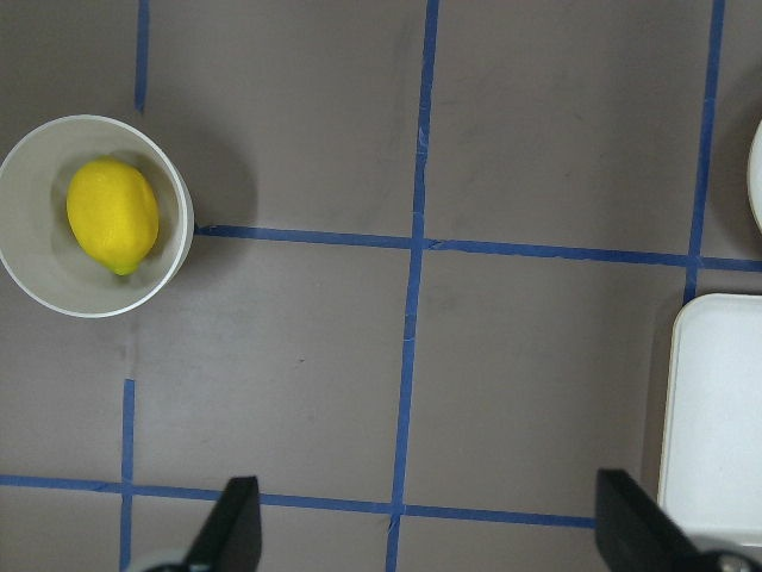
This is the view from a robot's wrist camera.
Prompt: Report the distance the lemon lies ahead of the fingertips along the gripper's heading. A rough figure will do. Spell it out.
Response: Eleven inches

Prompt: If we only count the gripper's forward direction, how far is the bowl at pixel [43, 256] from the fingertips? A rough figure will do. Spell it out.
Response: Eleven inches

Prompt: need to line up on the bowl at pixel [43, 256], how much each way
A rough figure will do. Spell it out.
Response: Eleven inches to the left, two inches up

Prompt: In the gripper's own frame, what's the up/down move from the current aim to the lemon? A rough figure will do. Spell it out.
Response: Three inches up

Prompt: Determine the left-right offset of the lemon from the fingertips. A rough figure will do. Spell it out.
Response: Nine inches to the left

